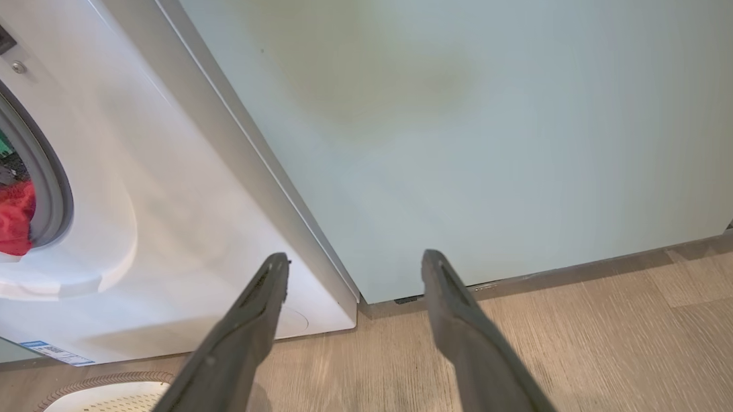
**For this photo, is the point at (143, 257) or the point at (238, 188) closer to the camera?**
the point at (238, 188)

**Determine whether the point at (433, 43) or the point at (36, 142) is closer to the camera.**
the point at (433, 43)

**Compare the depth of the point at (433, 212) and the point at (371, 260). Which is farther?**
the point at (371, 260)

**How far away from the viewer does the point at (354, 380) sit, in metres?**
approx. 0.453 m

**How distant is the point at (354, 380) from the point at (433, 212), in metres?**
approx. 0.289 m

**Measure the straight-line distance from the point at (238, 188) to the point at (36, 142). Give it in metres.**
approx. 0.176 m

